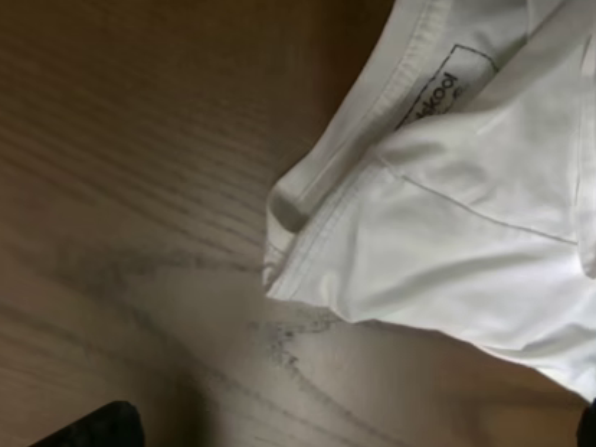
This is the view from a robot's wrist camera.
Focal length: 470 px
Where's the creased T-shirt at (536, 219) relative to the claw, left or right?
Right.
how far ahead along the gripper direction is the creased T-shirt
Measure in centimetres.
11.4 centimetres.
